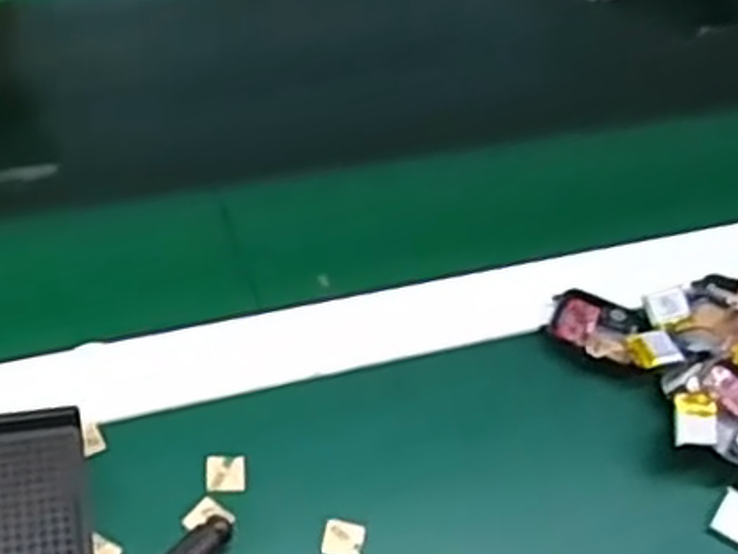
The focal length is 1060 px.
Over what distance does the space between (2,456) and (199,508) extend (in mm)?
81

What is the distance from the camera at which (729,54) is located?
5.204 ft

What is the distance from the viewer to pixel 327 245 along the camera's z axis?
1.276 metres

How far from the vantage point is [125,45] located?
1361 millimetres

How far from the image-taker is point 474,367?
0.506 meters

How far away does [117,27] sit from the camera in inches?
53.02

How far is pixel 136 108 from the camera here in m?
1.406

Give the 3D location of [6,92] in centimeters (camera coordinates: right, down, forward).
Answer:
(-43.6, -22.1, 121.7)

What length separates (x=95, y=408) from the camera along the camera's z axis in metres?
0.454

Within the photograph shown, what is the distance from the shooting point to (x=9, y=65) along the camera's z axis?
3.942ft

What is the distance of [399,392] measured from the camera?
494 mm

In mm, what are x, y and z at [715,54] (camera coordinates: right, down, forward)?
(498, -329, 1583)

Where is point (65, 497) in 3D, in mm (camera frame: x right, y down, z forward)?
(-120, 85, 413)
